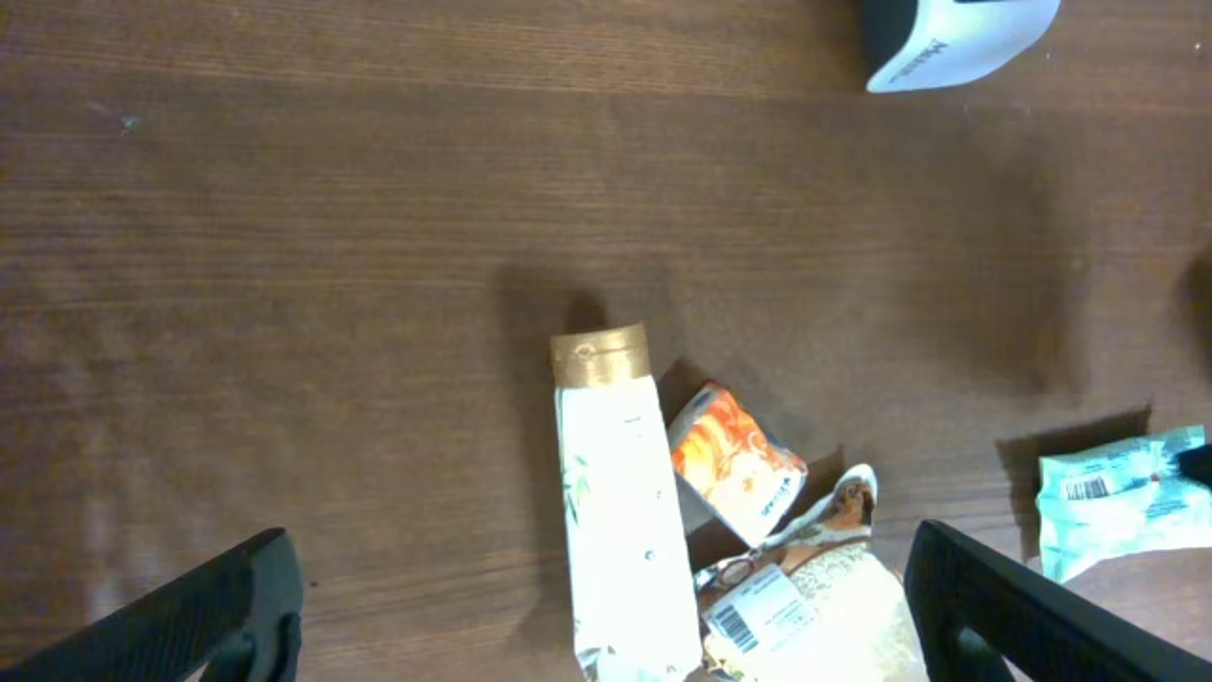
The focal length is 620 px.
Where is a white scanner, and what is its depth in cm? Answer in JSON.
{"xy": [940, 44], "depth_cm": 31.8}
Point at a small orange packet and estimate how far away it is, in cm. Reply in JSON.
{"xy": [747, 474], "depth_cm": 32.5}
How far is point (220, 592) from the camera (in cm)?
7.5
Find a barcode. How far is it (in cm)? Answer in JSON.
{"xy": [730, 622], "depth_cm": 32.0}
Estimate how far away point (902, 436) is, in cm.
38.0
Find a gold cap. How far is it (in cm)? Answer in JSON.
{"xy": [599, 358], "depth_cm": 28.8}
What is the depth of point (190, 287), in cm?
28.8
